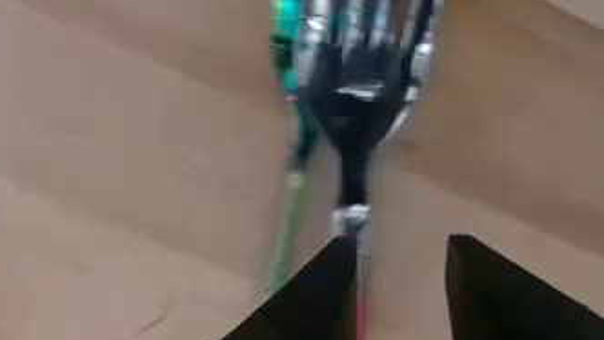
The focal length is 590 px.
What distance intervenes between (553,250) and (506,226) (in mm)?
12

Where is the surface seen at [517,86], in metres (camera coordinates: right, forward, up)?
(0.042, 0.110, 0.016)

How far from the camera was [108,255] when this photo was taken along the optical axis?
0.148m

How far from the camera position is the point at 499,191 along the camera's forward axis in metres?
0.121

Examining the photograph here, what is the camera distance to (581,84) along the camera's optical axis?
4.24 inches

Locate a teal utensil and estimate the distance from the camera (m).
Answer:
[293,99], 0.117 m

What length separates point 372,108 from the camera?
0.115 m

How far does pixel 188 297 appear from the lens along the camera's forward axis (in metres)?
0.149

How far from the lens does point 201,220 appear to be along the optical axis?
13.8 centimetres

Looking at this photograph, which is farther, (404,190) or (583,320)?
(404,190)

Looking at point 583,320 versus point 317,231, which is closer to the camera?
point 583,320

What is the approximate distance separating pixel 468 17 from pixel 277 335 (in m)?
0.069

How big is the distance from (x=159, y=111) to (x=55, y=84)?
0.023 meters

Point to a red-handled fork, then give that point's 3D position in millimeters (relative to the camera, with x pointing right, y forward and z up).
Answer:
(366,28), at (12, 109, 26)

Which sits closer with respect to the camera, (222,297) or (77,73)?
(77,73)

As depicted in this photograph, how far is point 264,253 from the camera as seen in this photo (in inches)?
5.48

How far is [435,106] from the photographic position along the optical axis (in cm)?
11.5

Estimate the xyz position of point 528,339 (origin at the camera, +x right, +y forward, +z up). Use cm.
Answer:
(2.7, 6.8, -2.0)

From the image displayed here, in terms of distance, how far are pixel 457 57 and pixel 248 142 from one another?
0.047m
